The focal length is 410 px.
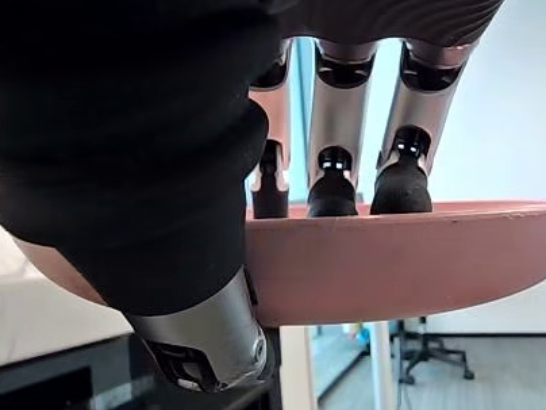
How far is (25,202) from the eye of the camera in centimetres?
5.6

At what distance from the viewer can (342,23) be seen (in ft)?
0.266

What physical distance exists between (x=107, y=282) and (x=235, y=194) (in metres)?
0.025

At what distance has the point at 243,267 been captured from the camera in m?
0.080

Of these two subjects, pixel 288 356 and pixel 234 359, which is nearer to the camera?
pixel 234 359

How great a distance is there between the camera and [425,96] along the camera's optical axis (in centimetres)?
13.8

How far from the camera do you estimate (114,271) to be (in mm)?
64

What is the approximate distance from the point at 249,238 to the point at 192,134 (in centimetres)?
2.7

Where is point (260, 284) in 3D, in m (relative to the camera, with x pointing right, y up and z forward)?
(-0.003, -0.017, 0.085)

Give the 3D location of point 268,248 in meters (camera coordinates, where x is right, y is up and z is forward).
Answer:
(-0.001, -0.008, 0.079)

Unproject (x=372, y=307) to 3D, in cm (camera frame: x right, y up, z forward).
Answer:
(2.0, -2.1, 8.0)

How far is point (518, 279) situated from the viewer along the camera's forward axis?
0.271ft

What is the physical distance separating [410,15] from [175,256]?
2.41 inches

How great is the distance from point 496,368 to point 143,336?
230.0cm

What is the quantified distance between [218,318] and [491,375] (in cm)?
215.8

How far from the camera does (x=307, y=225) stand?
77 mm

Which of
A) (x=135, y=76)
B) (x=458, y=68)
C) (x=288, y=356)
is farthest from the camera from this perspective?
(x=288, y=356)

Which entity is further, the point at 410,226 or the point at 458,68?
the point at 458,68

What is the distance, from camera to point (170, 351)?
8.2 centimetres

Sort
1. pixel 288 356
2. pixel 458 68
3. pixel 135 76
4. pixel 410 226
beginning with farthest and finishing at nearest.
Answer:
pixel 288 356 > pixel 458 68 > pixel 410 226 > pixel 135 76

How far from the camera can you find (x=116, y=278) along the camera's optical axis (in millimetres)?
66

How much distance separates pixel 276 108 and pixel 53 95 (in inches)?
3.72

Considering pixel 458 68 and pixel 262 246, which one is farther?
pixel 458 68
